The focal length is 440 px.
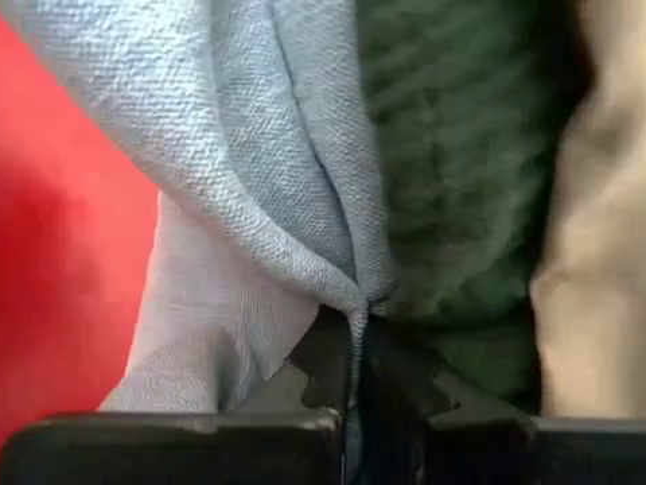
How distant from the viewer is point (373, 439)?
82 millimetres

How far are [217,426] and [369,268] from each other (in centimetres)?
6.2

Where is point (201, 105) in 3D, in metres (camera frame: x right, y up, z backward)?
(-0.021, 0.024, -0.074)

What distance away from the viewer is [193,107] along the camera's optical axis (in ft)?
0.241

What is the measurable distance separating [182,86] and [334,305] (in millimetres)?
52

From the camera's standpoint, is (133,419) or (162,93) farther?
(162,93)

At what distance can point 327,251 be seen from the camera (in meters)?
0.094

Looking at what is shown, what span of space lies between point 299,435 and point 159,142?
0.188 feet

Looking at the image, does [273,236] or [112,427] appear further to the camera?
[273,236]

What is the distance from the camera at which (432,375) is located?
0.069 meters

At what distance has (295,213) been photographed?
0.298 feet

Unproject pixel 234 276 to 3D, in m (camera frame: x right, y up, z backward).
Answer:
(-0.021, -0.008, -0.100)

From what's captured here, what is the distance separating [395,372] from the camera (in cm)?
7.0

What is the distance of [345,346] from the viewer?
3.14 inches

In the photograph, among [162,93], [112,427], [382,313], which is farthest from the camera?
[382,313]

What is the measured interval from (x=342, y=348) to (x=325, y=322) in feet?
0.041

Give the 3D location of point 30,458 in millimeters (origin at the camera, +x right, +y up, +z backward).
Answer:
(-25, -18, -35)

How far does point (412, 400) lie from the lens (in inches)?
2.43

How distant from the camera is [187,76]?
0.236 feet

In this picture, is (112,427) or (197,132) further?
(197,132)

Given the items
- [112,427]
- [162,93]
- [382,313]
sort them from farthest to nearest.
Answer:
[382,313], [162,93], [112,427]

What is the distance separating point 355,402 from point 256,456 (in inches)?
2.36
